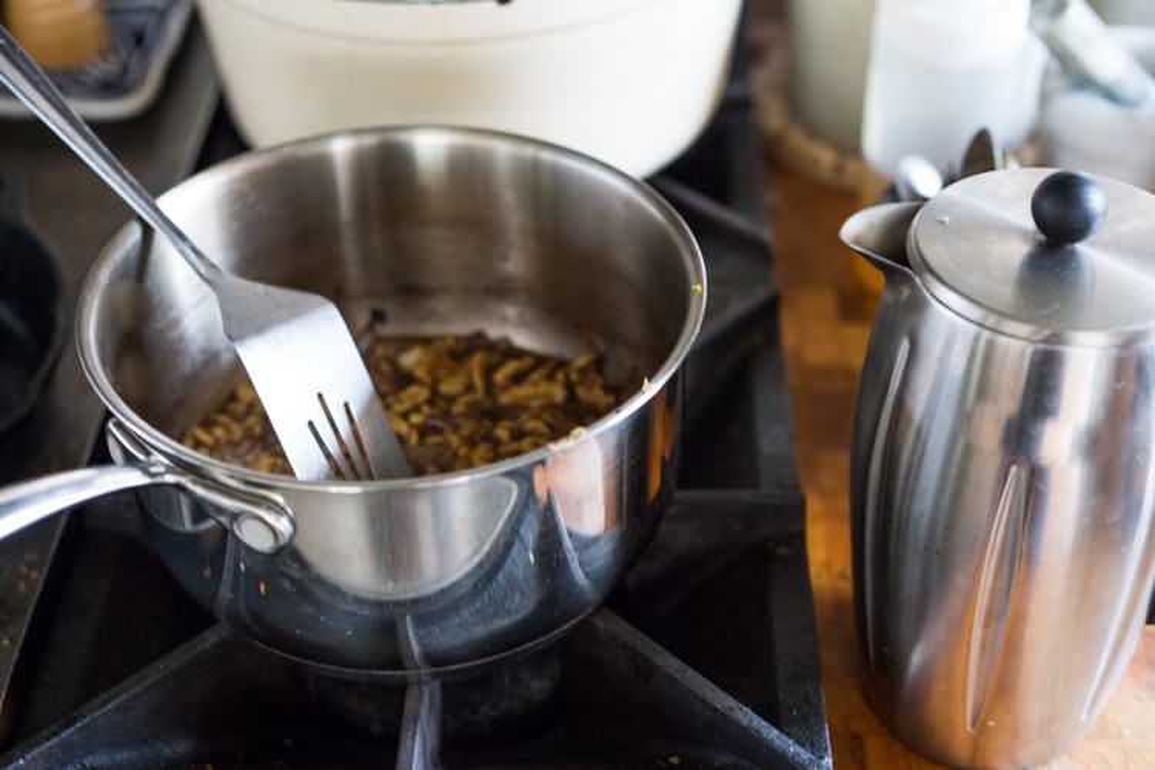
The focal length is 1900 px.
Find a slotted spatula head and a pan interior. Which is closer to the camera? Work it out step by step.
Slotted spatula head: pixel (310, 381), depth: about 58.1 cm
Pan interior: pixel (395, 259), depth: about 68.1 cm
Comparison: 58.1 < 68.1
Answer: slotted spatula head
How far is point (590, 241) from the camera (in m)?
0.64
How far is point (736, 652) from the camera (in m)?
0.58
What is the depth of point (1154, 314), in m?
0.47
